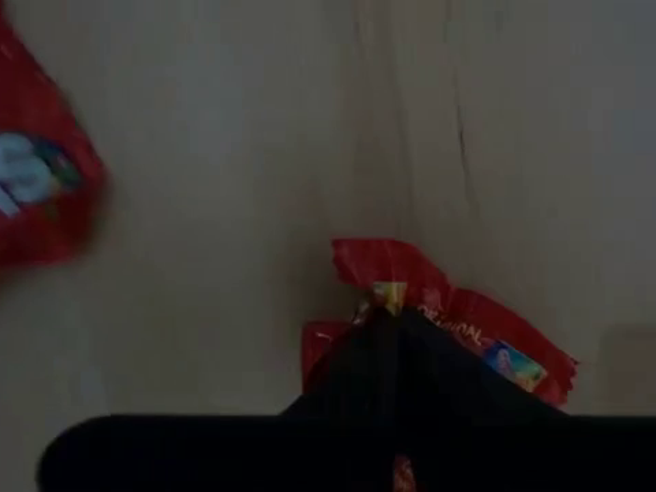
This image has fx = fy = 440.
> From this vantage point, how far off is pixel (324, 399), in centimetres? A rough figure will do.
6 centimetres
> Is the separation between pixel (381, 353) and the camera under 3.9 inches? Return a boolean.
true
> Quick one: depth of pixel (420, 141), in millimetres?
113 millimetres
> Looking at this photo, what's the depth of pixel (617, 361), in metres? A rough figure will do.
0.12 metres
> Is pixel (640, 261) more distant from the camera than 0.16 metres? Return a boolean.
false
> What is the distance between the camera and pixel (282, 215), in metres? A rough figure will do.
0.12 metres
